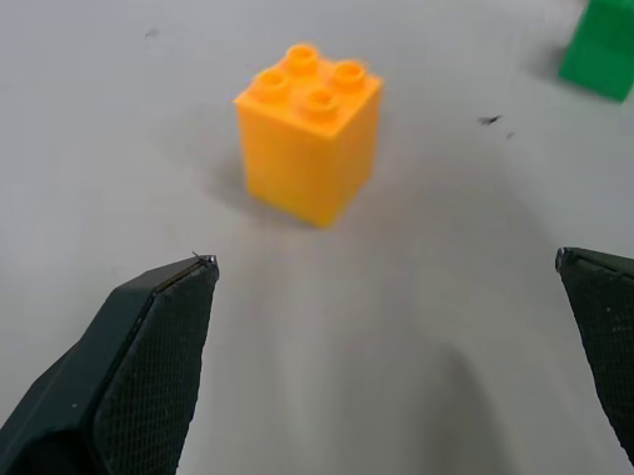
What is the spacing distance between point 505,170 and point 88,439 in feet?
0.52

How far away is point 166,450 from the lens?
2.92 inches

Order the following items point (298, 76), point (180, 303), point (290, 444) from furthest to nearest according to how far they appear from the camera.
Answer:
point (298, 76) > point (290, 444) > point (180, 303)

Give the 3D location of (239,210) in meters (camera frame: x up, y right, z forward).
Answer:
(0.009, -0.025, 0.165)

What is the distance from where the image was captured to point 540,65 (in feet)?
0.72

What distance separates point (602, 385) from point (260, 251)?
100 mm

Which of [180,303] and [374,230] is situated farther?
[374,230]

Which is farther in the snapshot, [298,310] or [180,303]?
[298,310]

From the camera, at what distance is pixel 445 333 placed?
0.13 m

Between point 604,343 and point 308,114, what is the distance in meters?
0.09

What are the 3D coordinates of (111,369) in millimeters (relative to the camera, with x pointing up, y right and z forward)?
(-16, -25, 63)

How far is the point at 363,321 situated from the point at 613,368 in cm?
6.9

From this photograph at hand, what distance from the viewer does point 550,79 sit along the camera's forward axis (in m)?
0.21

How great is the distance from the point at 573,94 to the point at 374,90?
0.365ft

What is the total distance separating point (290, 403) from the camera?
0.12 meters

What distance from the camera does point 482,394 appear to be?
12.1 centimetres

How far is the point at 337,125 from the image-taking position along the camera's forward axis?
0.14 meters

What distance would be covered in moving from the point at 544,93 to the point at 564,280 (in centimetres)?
13.9

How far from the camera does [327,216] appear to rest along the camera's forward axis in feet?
0.52

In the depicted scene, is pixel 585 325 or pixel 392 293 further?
pixel 392 293

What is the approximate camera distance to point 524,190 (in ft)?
0.55

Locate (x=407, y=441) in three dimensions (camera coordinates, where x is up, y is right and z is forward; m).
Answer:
(-0.048, 0.021, 0.115)

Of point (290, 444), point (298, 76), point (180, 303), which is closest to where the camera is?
point (180, 303)
